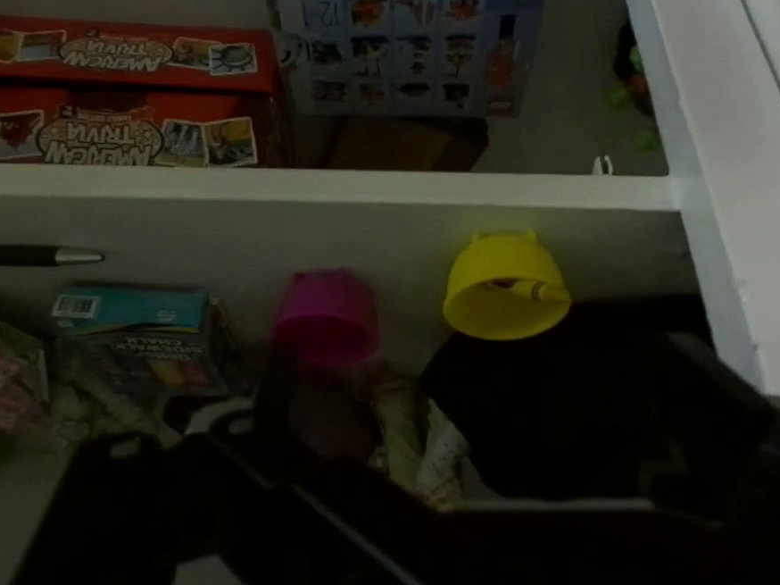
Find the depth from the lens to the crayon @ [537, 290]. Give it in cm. 29.7 centimeters
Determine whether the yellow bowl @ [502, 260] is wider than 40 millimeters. yes
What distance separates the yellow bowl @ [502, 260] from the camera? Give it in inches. 11.9 inches
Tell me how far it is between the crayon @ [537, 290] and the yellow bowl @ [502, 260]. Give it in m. 0.021 meters
